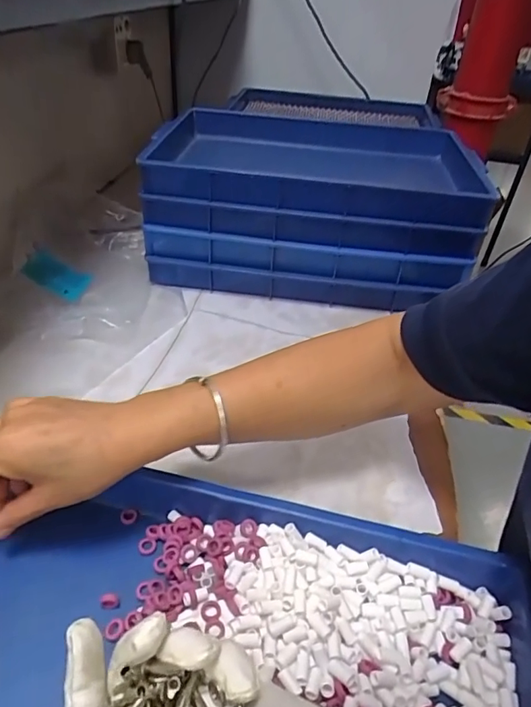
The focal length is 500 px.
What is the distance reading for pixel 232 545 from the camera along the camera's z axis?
1.231 feet

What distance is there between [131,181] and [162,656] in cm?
96.8

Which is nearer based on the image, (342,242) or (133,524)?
(133,524)

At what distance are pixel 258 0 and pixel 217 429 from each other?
1.157m

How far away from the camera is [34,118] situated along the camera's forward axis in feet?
2.430

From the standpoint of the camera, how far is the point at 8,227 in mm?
671

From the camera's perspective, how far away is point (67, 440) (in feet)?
1.049

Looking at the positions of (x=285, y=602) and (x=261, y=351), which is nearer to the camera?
(x=285, y=602)

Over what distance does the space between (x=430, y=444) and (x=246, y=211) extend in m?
0.339

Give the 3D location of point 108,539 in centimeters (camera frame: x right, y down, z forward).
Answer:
(-12.0, 14.2, 38.5)

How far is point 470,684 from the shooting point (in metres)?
0.311

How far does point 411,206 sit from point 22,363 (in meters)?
0.470

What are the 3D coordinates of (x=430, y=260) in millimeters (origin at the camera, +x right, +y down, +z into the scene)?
(204, -115, 618)

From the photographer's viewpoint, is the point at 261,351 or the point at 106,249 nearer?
the point at 261,351

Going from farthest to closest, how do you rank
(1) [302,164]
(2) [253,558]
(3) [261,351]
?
1. (1) [302,164]
2. (3) [261,351]
3. (2) [253,558]

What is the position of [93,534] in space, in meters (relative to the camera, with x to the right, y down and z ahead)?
(-0.132, 0.139, 0.385)

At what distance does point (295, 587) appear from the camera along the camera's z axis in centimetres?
33.2

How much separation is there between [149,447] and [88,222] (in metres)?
0.537

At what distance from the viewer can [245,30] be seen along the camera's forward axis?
1137 millimetres

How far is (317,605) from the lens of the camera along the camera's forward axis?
0.326 m

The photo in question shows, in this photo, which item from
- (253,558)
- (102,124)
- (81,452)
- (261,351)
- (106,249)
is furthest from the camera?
(102,124)

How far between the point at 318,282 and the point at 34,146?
21.42 inches

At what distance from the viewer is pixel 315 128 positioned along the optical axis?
2.643 ft
